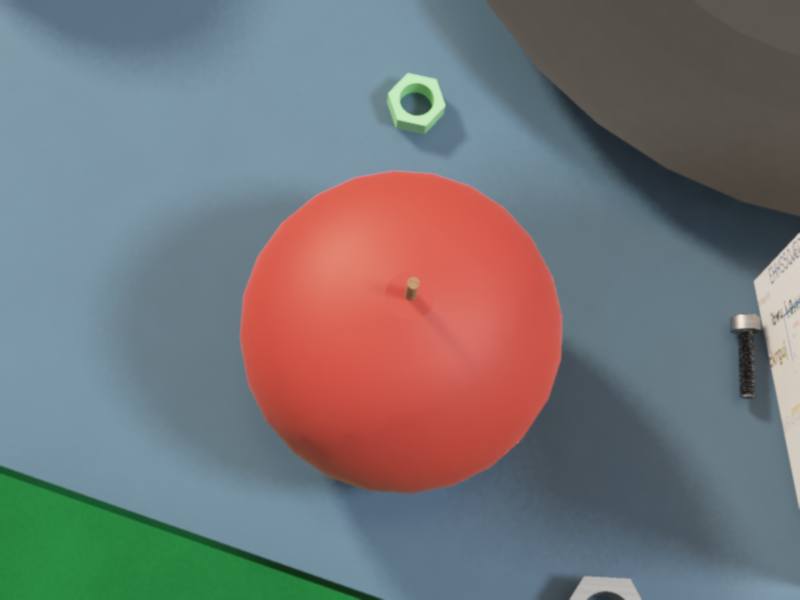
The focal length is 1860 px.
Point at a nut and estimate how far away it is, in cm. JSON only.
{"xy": [419, 87], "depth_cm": 47.7}
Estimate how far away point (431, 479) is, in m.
0.414
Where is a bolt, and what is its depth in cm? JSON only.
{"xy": [745, 350], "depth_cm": 46.3}
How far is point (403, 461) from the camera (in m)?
0.406
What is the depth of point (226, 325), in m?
0.463
